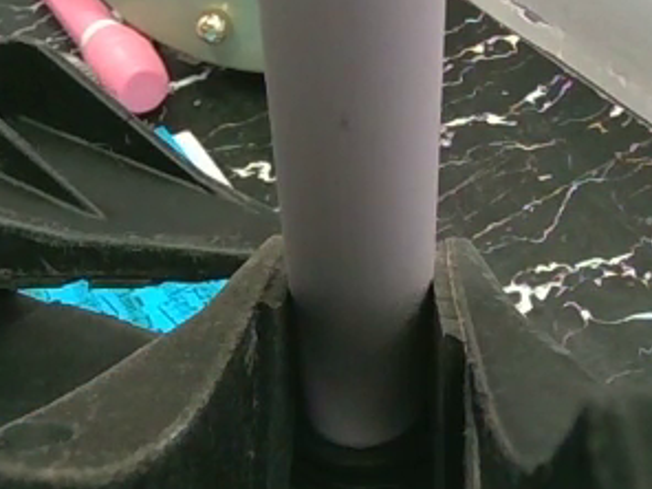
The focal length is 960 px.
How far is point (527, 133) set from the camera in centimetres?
62.0

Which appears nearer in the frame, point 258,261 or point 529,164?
point 258,261

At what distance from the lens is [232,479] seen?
9.3cm

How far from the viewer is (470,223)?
56.6cm

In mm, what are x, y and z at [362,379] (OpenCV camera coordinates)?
(5, 17, 124)

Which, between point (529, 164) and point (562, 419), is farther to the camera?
point (529, 164)

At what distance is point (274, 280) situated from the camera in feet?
0.405

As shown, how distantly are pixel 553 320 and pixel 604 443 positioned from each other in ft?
1.613

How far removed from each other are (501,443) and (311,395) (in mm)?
63

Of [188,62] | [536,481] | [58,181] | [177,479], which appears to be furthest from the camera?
[188,62]

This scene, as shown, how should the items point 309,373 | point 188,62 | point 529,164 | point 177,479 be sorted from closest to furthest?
point 177,479 → point 309,373 → point 529,164 → point 188,62

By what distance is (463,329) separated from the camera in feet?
0.337

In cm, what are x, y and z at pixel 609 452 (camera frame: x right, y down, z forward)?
(1.1, 0.8, 3.7)

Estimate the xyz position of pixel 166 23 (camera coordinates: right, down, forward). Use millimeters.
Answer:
(-106, -148, 638)

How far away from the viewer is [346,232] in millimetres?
107

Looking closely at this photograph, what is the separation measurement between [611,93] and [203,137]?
0.916 ft

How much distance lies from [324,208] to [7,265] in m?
0.072

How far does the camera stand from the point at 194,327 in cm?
10.6

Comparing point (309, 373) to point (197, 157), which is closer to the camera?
point (309, 373)

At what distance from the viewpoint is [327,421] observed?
0.433ft

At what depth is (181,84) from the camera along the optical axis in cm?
66.5

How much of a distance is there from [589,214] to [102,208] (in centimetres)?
44.6
